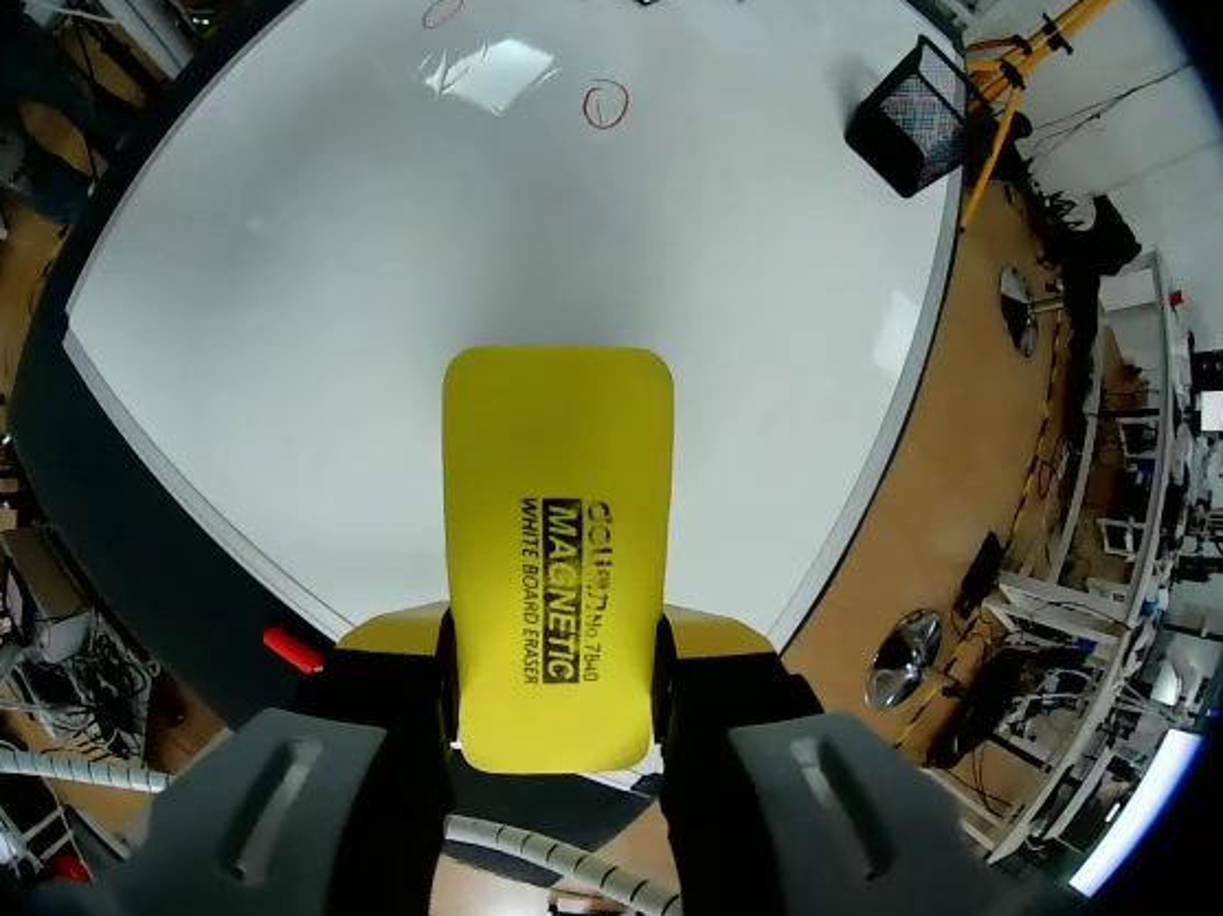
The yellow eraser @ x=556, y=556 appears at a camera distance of 8.8 cm.
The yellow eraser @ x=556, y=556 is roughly 4.6 cm across.
